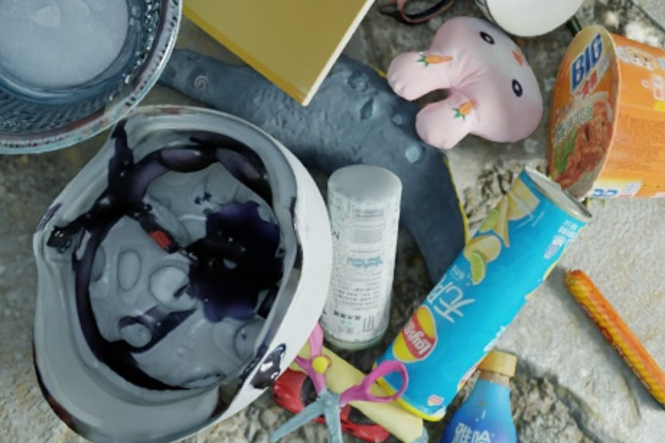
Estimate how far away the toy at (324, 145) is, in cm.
111.5
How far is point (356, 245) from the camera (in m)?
1.041
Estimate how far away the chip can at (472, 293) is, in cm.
107.5
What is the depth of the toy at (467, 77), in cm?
112.4
